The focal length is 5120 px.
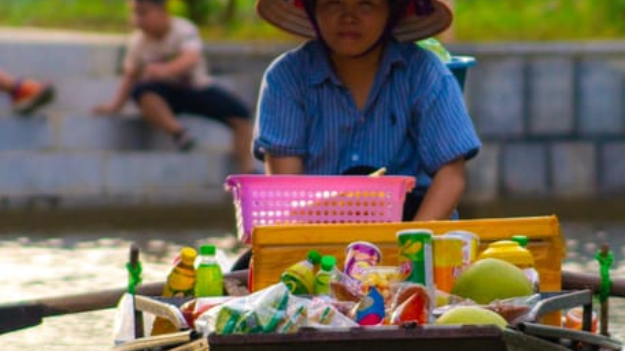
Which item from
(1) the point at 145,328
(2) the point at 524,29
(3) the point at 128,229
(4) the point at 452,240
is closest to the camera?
(4) the point at 452,240

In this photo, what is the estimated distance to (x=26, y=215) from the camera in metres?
33.0

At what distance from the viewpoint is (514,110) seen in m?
34.5

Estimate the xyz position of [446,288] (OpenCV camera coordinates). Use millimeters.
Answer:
(363, 307, 13926)

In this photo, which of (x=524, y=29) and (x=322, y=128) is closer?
(x=322, y=128)

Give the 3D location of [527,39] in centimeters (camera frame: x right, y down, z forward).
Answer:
(152, -97, 3629)

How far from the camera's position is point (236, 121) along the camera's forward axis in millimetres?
33452

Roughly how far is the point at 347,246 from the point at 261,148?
6.69 feet

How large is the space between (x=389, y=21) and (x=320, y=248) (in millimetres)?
2250

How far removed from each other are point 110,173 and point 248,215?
18848 millimetres

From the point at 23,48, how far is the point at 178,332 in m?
20.2

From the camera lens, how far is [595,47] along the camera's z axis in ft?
114

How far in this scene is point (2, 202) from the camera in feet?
109

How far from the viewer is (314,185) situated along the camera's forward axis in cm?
1481

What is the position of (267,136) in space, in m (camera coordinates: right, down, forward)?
(-0.14, -0.12, 16.04)

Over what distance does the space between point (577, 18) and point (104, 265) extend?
44.6 feet

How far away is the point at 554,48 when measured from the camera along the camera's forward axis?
113 ft

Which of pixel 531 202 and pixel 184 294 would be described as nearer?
pixel 184 294

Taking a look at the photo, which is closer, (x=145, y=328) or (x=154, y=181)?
(x=145, y=328)

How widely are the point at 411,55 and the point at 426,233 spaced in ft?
9.11

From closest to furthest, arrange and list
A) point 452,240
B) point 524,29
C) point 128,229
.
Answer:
point 452,240
point 128,229
point 524,29

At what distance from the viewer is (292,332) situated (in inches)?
517

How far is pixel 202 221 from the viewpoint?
32.7 meters
